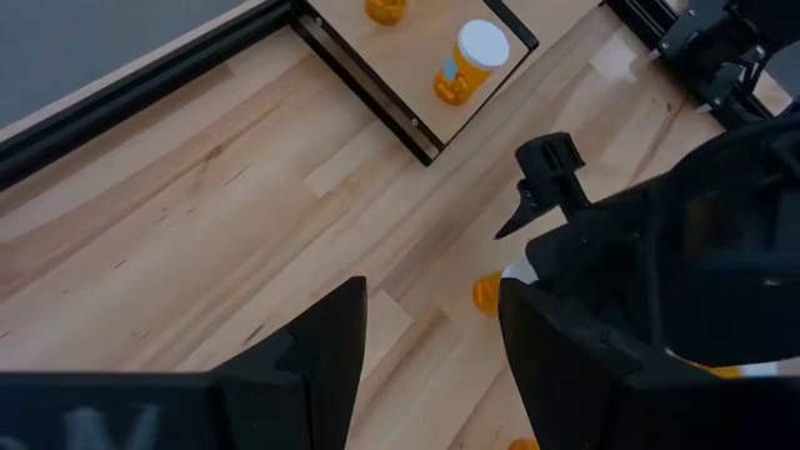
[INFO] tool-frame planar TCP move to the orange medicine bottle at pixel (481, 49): 2.1 inches right, 3.2 inches up.
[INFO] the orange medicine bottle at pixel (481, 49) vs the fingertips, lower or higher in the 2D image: Higher.
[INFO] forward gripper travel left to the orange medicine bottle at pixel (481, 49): 10.2 inches.
